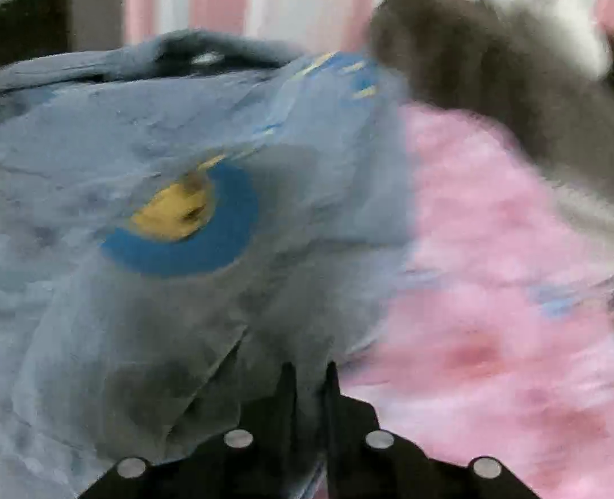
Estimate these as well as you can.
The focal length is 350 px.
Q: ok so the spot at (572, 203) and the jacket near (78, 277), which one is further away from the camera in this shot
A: the spot at (572, 203)
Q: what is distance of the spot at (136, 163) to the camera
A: 16.5 cm
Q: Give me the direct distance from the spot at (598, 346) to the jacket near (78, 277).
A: 27.9 cm
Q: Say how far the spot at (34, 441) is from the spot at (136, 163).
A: 14.0 cm
